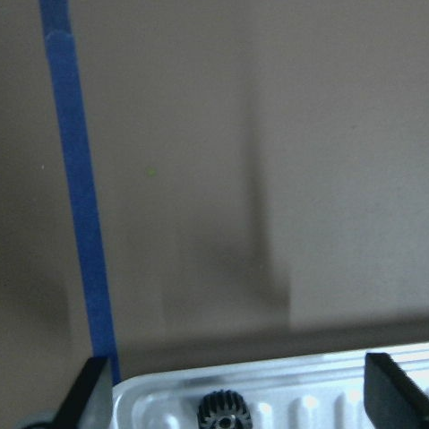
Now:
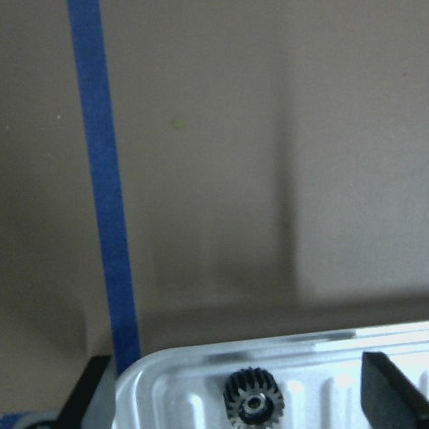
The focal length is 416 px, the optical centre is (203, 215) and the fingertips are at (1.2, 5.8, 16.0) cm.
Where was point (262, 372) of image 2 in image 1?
[233, 394]
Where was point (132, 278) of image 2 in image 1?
[111, 309]
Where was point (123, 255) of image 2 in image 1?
[102, 288]
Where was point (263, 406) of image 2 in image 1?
[234, 426]
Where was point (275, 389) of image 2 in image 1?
[244, 410]
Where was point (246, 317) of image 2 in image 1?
[219, 344]
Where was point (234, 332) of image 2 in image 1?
[207, 359]
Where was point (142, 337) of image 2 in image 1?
[122, 364]
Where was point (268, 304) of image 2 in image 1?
[239, 333]
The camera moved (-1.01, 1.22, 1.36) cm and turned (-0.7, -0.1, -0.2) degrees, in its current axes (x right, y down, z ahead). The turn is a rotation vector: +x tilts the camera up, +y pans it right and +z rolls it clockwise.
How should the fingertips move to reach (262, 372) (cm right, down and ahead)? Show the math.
In image 1: (233, 394)
Lens distortion: small
Without the rotation = (233, 394) rotated by (0.7, 0.1, 0.2) degrees = (233, 388)
Disparity in x = 233 − 262 = -29 px
Pixels from centre = 233 − 203 = 30 px
Depth = (focal length × move right − pixels from centre × move ahead) / disparity = (416 × (-1.01) − 30 × 1.36) / (-29) = (-420.16 − 40.8) / (-29) = -460.96 / (-29) = 15.9 cm
Right of the camera = (x − centre x) × depth / focal length = (262 − 203) × 15.9 / 416 = 2.3 cm
Down from the camera = (y − centre y) × depth / focal length = (372 − 215) × 15.9 / 416 = 6.0 cm
From the fingertips = (right, down, depth) − fingertips = (2.3, 6.0, 15.9) − (1.2, 5.8, 16.0) = (1.1, 0.2, -0.1) cm
Would the fingertips close on that exact spot? yes
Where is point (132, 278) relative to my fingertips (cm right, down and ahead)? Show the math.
In image 1: (111, 309)
Lens distortion: small
Without the rotation = (111, 309) rotated by (0.7, 0.1, 0.2) degrees = (112, 303)
Disparity in y = 303 − 278 = 25 px
Pixels from centre = 303 − 215 = 88 px
Depth = (focal length × move down − pixels from centre × move ahead) / disparity = (416 × 1.22 − 88 × 1.36) / 25 = (507.52 − 119.68) / 25 = 387.84 / 25 = 15.5 cm
Right of the camera = (x − centre x) × depth / focal length = (132 − 203) × 15.5 / 416 = -2.6 cm
Down from the camera = (y − centre y) × depth / focal length = (278 − 215) × 15.5 / 416 = 2.3 cm
From the fingertips = (right, down, depth) − fingertips = (-2.6, 2.3, 15.5) − (1.2, 5.8, 16.0) = (-3.8, -3.5, -0.5) cm
Would the fingertips close on that exact spot? no
